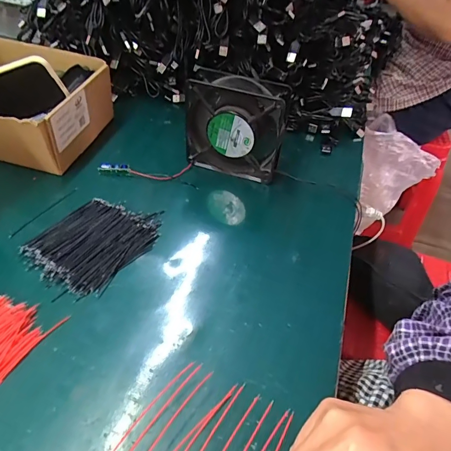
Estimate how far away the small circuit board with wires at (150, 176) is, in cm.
48.2
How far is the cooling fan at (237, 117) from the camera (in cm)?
46.3
